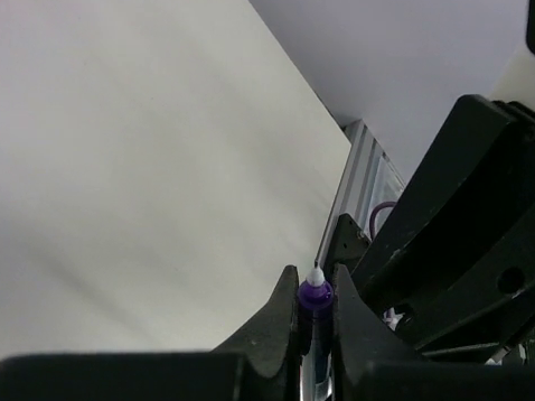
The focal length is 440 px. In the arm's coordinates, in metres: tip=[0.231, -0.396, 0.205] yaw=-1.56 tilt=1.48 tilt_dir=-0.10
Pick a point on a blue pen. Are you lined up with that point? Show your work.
Blue pen: pixel (316, 296)
Spot straight below the gripper: (59, 361)
Offset right in the image ≈ -0.012 m, after correcting for the viewing angle (in raw pixels, the point is right of the landing spot)
Offset up in the image ≈ -0.014 m, after correcting for the viewing angle (in raw pixels, the point is above the landing spot)
Image right, in the arm's axes = (cos(yaw), sin(yaw)) = (cos(-1.56), sin(-1.56)) = (0.011, -1.000)
Image up, in the arm's axes = (-sin(yaw), cos(yaw)) = (1.000, 0.011)
Move = offset right × image right + offset up × image up = -0.012 × (0.011, -1.000) + (-0.014) × (1.000, 0.011) = (-0.014, 0.012) m
New position = tip + move = (0.231, -0.396) + (-0.014, 0.012) = (0.217, -0.384) m
Distance to move = √((-0.014)² + 0.012²) = 0.018 m
Lined up (within 0.02 m)? 0.018 < 0.02, so yes
